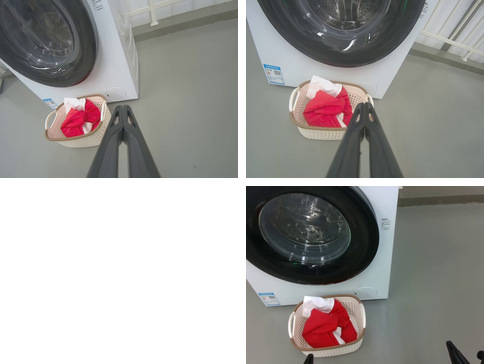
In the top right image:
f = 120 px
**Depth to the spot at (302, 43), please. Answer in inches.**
17.2

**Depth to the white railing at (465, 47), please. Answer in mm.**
1579

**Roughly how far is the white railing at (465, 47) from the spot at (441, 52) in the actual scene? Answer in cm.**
32.3

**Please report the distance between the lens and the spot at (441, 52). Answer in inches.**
63.7

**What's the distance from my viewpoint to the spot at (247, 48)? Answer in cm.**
78.3

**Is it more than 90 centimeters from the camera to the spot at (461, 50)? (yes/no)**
Yes

